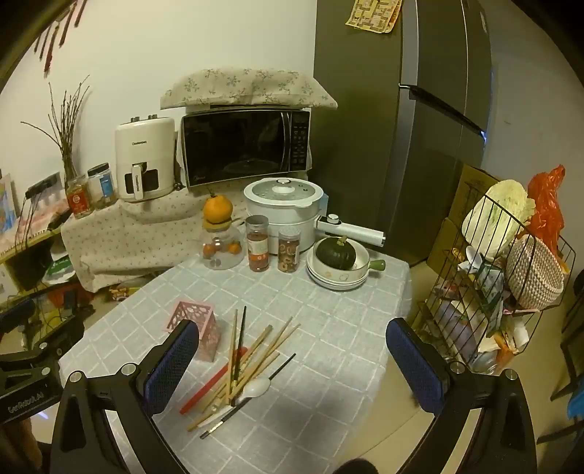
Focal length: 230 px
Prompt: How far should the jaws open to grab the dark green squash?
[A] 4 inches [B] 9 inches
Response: [A] 4 inches

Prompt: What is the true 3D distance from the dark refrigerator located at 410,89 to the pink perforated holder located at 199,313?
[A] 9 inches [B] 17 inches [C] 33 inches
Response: [C] 33 inches

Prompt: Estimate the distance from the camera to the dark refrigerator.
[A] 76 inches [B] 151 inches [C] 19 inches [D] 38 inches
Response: [C] 19 inches

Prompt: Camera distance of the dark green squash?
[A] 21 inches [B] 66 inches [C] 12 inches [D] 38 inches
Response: [A] 21 inches

